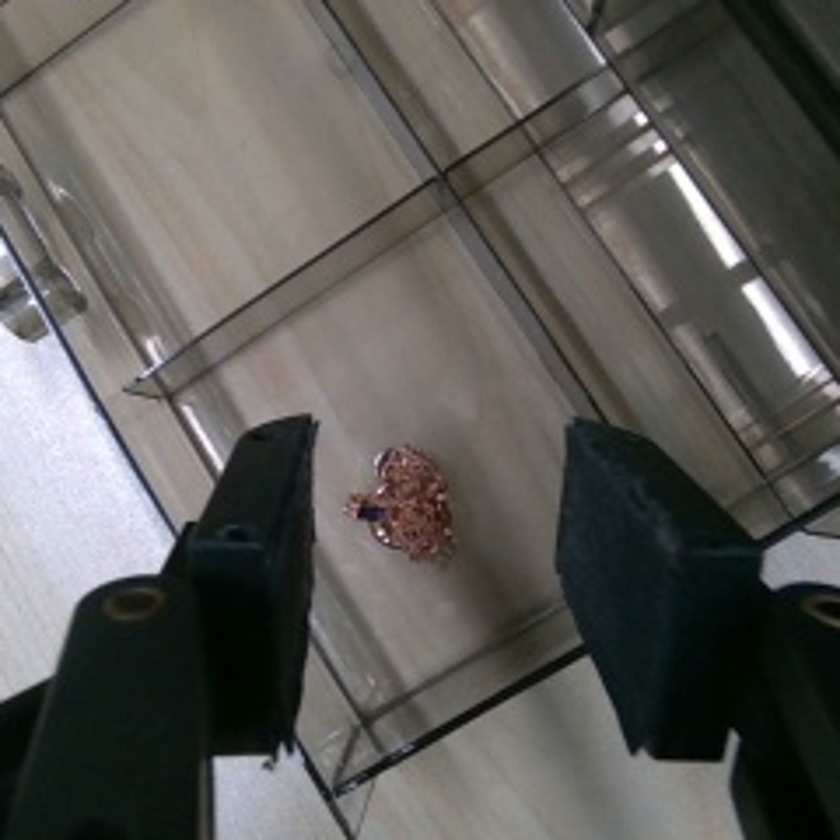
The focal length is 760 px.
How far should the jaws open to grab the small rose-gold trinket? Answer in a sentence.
It measures about 2.0cm.
